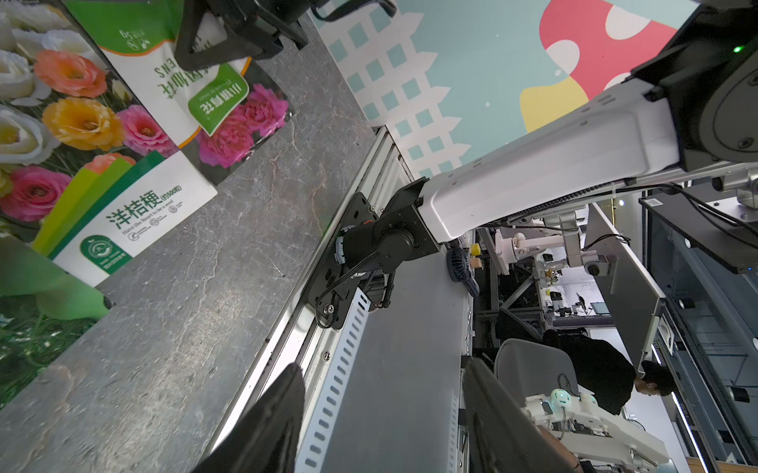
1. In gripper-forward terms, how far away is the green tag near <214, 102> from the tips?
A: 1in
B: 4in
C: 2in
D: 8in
D
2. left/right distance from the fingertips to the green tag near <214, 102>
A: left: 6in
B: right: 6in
A
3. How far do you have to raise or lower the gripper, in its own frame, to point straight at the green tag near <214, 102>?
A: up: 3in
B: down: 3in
A
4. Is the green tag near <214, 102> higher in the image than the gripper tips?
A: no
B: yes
B
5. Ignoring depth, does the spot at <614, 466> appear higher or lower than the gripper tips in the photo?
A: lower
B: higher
A
